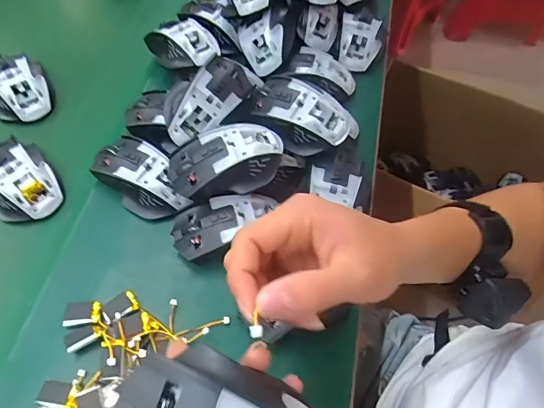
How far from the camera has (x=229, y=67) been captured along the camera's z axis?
1.537 feet

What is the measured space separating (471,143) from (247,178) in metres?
1.093

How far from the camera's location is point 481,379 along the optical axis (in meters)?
0.365

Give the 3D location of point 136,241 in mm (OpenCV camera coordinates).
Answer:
(-142, 39, 431)

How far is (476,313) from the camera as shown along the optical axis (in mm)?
318

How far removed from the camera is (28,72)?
19.85 inches

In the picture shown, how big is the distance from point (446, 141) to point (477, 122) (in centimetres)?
9.9

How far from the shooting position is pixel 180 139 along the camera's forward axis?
1.472ft

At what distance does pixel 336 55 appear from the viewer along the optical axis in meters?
0.562

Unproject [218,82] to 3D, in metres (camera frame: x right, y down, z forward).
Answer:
(-0.058, -0.130, 0.452)

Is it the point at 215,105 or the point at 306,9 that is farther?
the point at 306,9

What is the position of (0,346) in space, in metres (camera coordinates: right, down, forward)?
(-0.253, 0.133, 0.374)

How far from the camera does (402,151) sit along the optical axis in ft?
4.383

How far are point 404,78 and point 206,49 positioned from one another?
2.614 feet

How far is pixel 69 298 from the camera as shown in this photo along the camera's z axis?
404mm

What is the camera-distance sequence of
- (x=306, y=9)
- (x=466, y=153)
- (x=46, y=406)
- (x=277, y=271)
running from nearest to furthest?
1. (x=277, y=271)
2. (x=46, y=406)
3. (x=306, y=9)
4. (x=466, y=153)

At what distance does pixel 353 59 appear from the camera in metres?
0.582

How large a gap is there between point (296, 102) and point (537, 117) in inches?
39.75

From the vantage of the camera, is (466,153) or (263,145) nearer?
(263,145)

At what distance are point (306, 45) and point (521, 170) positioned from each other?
41.13 inches

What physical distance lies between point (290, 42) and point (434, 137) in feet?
2.924

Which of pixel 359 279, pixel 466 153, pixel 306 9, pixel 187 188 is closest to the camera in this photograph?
pixel 359 279

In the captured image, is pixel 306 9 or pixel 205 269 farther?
pixel 306 9
